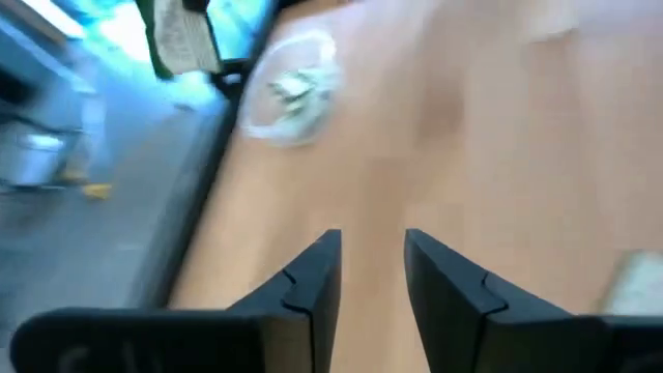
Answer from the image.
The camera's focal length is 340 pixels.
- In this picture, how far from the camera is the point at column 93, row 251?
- 1780 mm
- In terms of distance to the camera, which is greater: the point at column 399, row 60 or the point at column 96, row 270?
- The point at column 96, row 270
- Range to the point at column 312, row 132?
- 386 mm
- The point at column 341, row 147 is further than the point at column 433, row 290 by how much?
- 280 mm
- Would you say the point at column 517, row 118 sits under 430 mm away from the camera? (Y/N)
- Y
